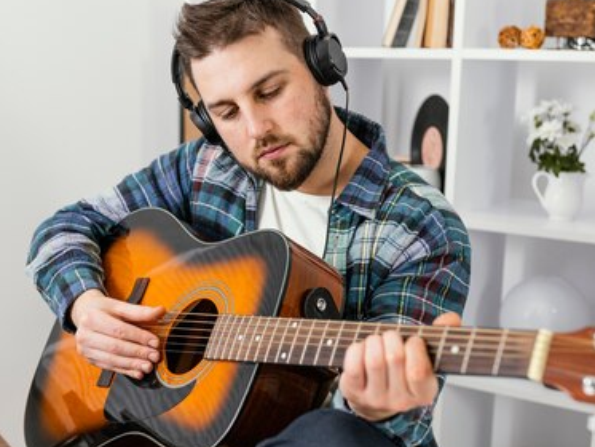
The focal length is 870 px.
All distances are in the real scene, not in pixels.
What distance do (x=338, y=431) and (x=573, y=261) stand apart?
136 centimetres

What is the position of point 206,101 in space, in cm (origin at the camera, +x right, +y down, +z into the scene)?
(-14, -18, 132)

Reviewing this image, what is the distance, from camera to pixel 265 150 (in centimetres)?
128

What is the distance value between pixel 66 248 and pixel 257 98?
1.32 ft

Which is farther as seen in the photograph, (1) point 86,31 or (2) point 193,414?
(1) point 86,31

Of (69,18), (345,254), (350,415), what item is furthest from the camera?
(69,18)

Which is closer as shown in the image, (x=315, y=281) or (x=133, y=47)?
(x=315, y=281)

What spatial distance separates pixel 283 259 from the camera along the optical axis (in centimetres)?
108

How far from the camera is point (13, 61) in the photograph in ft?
6.38

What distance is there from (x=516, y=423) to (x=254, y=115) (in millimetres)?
1363

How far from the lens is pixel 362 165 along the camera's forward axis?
132 centimetres

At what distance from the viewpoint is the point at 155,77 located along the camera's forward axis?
2.31m

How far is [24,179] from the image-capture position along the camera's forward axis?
6.62ft

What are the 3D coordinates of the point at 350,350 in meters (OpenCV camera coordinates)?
(0.05, 0.13, 0.89)

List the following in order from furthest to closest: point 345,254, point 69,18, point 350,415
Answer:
point 69,18 → point 345,254 → point 350,415

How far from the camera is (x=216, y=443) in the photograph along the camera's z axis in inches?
41.0

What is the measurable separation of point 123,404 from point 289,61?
1.78ft

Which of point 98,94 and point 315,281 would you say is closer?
point 315,281

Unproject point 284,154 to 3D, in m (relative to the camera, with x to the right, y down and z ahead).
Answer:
(-0.02, -0.10, 1.29)

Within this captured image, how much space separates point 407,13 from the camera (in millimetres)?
2052

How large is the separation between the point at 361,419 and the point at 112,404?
0.39 metres

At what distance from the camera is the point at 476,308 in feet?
6.87

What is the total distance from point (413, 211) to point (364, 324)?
386 millimetres
